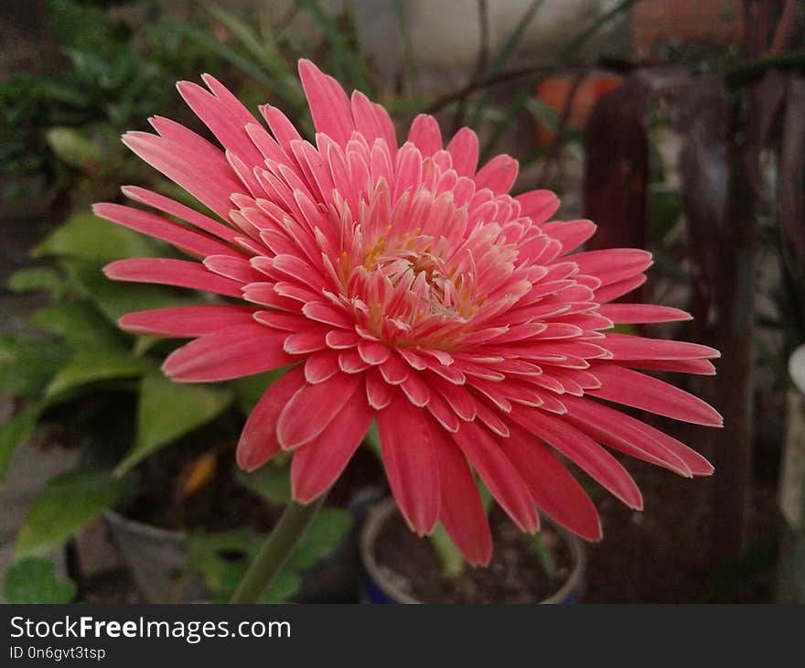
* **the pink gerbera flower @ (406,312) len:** 102 millimeters
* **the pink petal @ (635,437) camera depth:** 165 millimeters
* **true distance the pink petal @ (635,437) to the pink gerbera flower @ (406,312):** 40 millimeters
